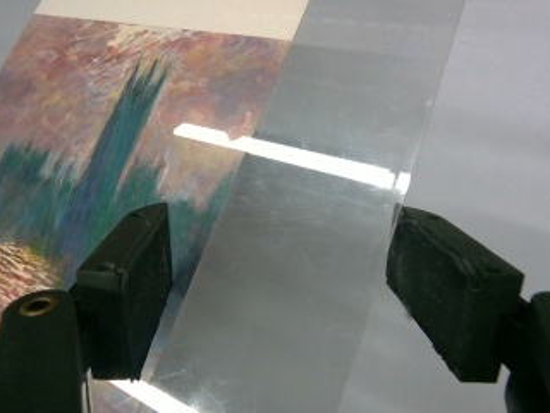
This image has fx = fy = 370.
Can you tell if the spot at pixel (540, 104) is more than 28 cm away from the camera? (Y/N)
N
which of the spot at pixel (492, 167) and the spot at pixel (7, 164) does the camera see from farther away
spot at pixel (7, 164)
Depth to the spot at pixel (250, 205), please. (Unit: centimetres) Just the number.
18.2
Tell me how far it is between the spot at pixel (540, 104) and the spot at pixel (354, 233). (Unit: centimetres) Just the number.
9.6
Depth reading at the spot at pixel (315, 358)? (Unit: centimetres) Just the number.
15.4
depth of the spot at pixel (420, 57)
(Unit: centimetres) Just the number.
18.8
What's the length of the vector from the spot at pixel (420, 57) to the spot at pixel (7, 164)? (Unit: centimetres) Just the number.
25.1
So how far is the spot at pixel (250, 205) from the spot at pixel (492, 167)? (Unit: centimetres) Just the number.
10.6
